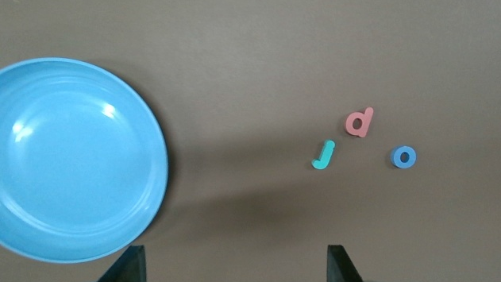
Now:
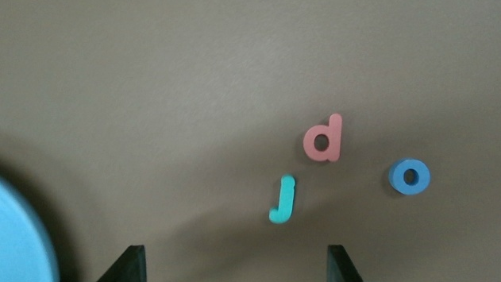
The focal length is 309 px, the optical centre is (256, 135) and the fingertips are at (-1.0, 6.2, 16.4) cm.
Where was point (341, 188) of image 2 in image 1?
[361, 155]
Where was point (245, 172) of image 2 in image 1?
[303, 132]
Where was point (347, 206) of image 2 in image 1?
[362, 167]
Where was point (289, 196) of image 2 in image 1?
[328, 153]
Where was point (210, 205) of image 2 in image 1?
[274, 148]
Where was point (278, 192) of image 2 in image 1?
[321, 149]
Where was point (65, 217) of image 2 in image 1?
[171, 136]
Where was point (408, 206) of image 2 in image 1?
[398, 175]
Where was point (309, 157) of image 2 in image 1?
[347, 131]
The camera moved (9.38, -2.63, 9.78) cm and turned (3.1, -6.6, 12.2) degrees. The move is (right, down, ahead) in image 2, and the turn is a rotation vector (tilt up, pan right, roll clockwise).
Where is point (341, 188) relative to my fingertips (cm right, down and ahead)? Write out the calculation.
Same point in image 1: (361, 155)
Lens distortion: small
With the camera's turn undone = (361, 155) rotated by (-3.1, 6.6, -12.2) degrees = (406, 145)
Disparity in x = 406 - 341 = 65 px
Pixels from centre = 406 - 256 = 150 px
Depth = (focal length * move right - pixels from centre * move ahead) / disparity = (309 * 9.38 - 150 * 9.78) / 65 = (2898.42 - 1467) / 65 = 1431.42 / 65 = 22.0 cm
Right of the camera = (x - centre x) * depth / focal length = (341 - 256) * 22.0 / 309 = 6.1 cm
Down from the camera = (y - centre y) * depth / focal length = (188 - 135) * 22.0 / 309 = 3.8 cm
From the fingertips = (right, down, depth) - fingertips = (6.1, 3.8, 22.0) - (-1.0, 6.2, 16.4) = (7.1, -2.4, 5.6) cm
Between the fingers? no
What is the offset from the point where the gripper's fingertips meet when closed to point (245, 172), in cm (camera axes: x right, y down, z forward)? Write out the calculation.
Same point in image 1: (303, 132)
Lens distortion: small
With the camera's turn undone = (303, 132) rotated by (-3.1, 6.6, -12.2) degrees = (340, 135)
Disparity in x = 340 - 245 = 95 px
Pixels from centre = 340 - 256 = 84 px
Depth = (focal length * move right - pixels from centre * move ahead) / disparity = (309 * 9.38 - 84 * 9.78) / 95 = (2898.42 - 821.52) / 95 = 2076.9 / 95 = 21.9 cm
Right of the camera = (x - centre x) * depth / focal length = (245 - 256) * 21.9 / 309 = -0.8 cm
Down from the camera = (y - centre y) * depth / focal length = (172 - 135) * 21.9 / 309 = 2.6 cm
From the fingertips = (right, down, depth) - fingertips = (-0.8, 2.6, 21.9) - (-1.0, 6.2, 16.4) = (0.2, -3.6, 5.5) cm
Between the fingers? no
